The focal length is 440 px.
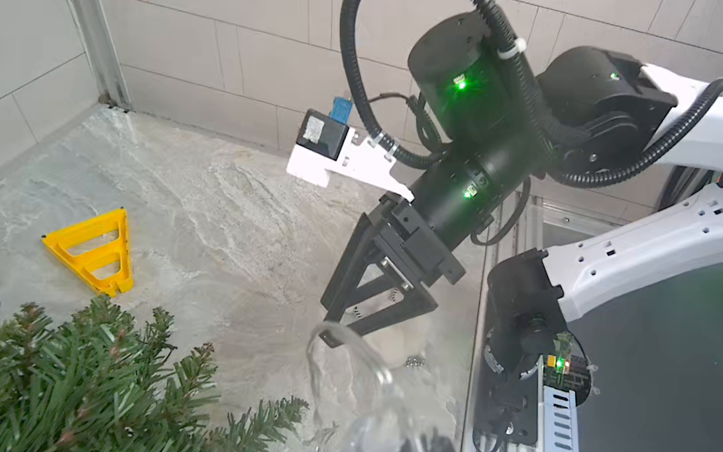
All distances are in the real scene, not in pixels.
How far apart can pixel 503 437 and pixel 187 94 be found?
74.0 centimetres

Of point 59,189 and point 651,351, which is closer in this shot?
point 651,351

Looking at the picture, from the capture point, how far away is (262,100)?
2.644ft

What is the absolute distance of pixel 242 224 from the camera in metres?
0.677

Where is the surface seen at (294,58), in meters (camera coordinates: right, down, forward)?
(-0.103, -0.255, 0.731)

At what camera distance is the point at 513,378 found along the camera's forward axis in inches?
20.06

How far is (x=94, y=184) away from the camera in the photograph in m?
0.713

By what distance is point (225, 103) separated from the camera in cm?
83.6

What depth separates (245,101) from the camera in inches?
32.21

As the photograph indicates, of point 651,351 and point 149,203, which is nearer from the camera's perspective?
point 651,351

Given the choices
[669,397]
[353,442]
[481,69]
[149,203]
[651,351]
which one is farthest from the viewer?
[149,203]

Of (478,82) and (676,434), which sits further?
(676,434)

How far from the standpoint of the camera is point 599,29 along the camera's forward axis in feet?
1.803

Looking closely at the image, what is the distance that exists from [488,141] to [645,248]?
0.738 ft

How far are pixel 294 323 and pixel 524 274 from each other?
284mm

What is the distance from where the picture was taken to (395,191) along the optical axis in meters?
0.321

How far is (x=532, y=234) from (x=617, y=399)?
0.851ft

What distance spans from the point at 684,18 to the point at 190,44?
75.0 centimetres

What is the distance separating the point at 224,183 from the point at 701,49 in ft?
2.337

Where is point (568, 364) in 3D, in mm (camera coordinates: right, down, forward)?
(262, 163, 533)

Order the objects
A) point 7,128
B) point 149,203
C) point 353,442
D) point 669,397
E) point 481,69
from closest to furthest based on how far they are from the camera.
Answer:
1. point 481,69
2. point 353,442
3. point 669,397
4. point 149,203
5. point 7,128

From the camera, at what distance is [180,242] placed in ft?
2.128

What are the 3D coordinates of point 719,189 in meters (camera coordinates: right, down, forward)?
(0.350, -0.032, 0.384)
